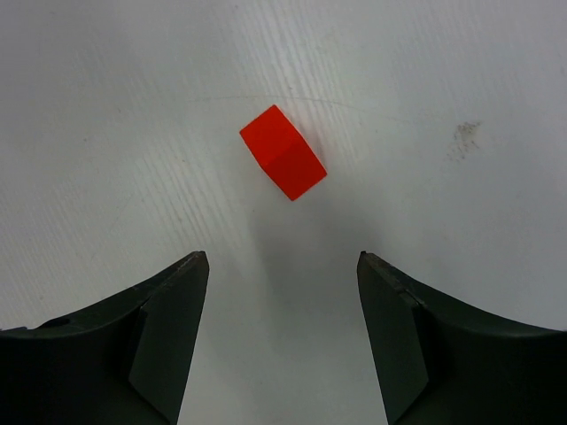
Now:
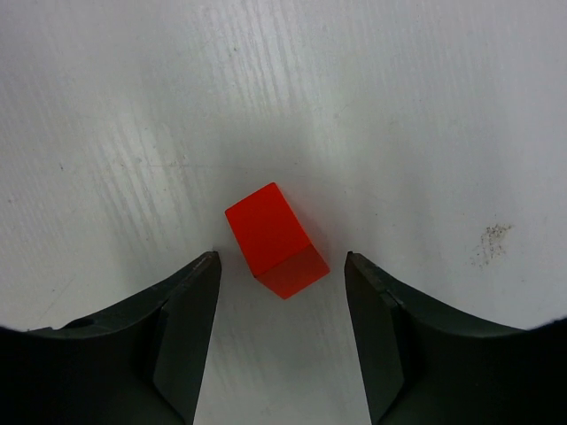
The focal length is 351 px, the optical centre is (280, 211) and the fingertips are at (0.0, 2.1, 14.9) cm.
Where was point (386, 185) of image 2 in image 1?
[365, 98]
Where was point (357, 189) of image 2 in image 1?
[342, 103]
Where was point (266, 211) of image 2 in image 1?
[271, 127]
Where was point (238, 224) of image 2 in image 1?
[251, 140]
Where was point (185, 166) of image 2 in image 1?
[203, 100]
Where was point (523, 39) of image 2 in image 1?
out of view
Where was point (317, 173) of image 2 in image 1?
[308, 94]
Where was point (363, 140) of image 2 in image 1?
[341, 63]
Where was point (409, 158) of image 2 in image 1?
[381, 73]
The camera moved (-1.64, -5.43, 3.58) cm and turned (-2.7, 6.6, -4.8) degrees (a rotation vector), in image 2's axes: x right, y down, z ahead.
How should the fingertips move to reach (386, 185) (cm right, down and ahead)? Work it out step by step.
Match in image 1: (365, 98)
Lens distortion: small
With the camera's turn undone = (365, 98) rotated by (2.7, -6.6, 4.8) degrees = (334, 88)
Parallax in y = 88 - 185 = -97 px
Pixels from centre = 88 - 211 = -123 px
Depth = (focal length * move down - pixels from centre * move ahead) / parallax = (351 * (-5.43) - (-123) * 3.58) / (-97) = (-1905.93 - (-440.34)) / (-97) = -1465.59 / (-97) = 15.1 cm
Right of the camera = (x - centre x) * depth / focal length = (386 - 280) * 15.1 / 351 = 4.6 cm
Down from the camera = (y - centre y) * depth / focal length = (185 - 211) * 15.1 / 351 = -1.1 cm
From the fingertips = (right, down, depth) - fingertips = (4.6, -1.1, 15.1) - (0.0, 2.1, 14.9) = (4.6, -3.2, 0.2) cm
Would the fingertips close on that exact spot? no
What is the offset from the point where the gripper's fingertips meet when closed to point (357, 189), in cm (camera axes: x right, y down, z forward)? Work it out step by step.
Match in image 1: (342, 103)
Lens distortion: small
With the camera's turn undone = (342, 103) rotated by (2.7, -6.6, 4.8) degrees = (311, 90)
Parallax in y = 90 - 189 = -99 px
Pixels from centre = 90 - 211 = -121 px
Depth = (focal length * move down - pixels from centre * move ahead) / parallax = (351 * (-5.43) - (-121) * 3.58) / (-99) = (-1905.93 - (-433.18)) / (-99) = -1472.75 / (-99) = 14.9 cm
Right of the camera = (x - centre x) * depth / focal length = (357 - 280) * 14.9 / 351 = 3.3 cm
Down from the camera = (y - centre y) * depth / focal length = (189 - 211) * 14.9 / 351 = -0.9 cm
From the fingertips = (right, down, depth) - fingertips = (3.3, -0.9, 14.9) - (0.0, 2.1, 14.9) = (3.3, -3.0, 0.0) cm
Would the fingertips close on that exact spot? no
